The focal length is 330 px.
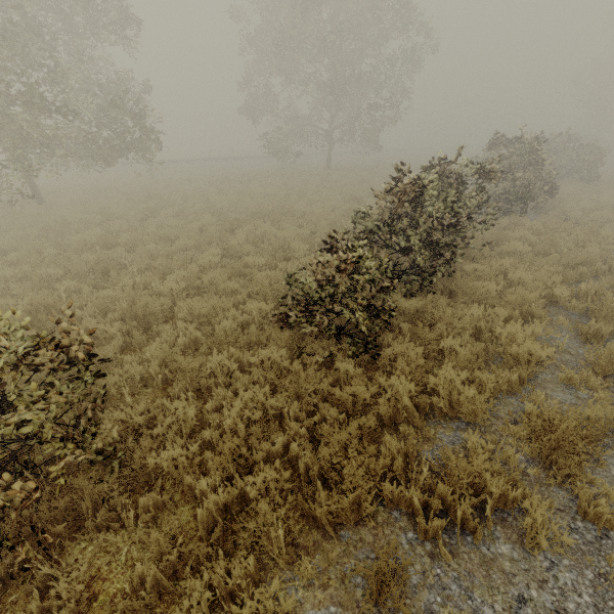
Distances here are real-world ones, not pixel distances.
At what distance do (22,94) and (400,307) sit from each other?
15726 mm

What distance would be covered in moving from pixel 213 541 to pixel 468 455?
3.10 metres

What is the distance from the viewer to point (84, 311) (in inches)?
274

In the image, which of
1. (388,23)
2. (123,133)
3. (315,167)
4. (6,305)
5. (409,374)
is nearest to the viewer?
(409,374)

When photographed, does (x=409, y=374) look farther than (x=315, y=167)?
No

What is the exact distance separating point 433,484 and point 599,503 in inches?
63.2

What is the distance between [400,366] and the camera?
16.6 ft

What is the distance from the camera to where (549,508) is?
352 cm

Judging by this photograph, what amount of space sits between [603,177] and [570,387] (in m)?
28.5

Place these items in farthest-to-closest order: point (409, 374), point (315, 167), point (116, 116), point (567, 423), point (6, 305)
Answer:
point (315, 167), point (116, 116), point (6, 305), point (409, 374), point (567, 423)

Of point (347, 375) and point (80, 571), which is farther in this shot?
point (347, 375)

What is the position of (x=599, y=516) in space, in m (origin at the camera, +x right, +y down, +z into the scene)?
(2.98, 2.14, 3.34)

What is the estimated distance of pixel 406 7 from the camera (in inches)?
830

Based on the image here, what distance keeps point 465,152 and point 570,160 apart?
1221 inches

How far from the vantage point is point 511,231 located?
12.8 m

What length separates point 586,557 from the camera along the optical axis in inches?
122

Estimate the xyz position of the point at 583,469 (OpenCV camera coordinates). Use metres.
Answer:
(3.11, 1.83, 3.68)

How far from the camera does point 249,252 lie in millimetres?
11248

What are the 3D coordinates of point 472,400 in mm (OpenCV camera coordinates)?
(2274, 1292, 4512)

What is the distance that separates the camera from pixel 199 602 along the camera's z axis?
2.89 m

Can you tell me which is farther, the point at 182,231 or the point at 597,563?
the point at 182,231

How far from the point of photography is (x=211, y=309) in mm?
6828
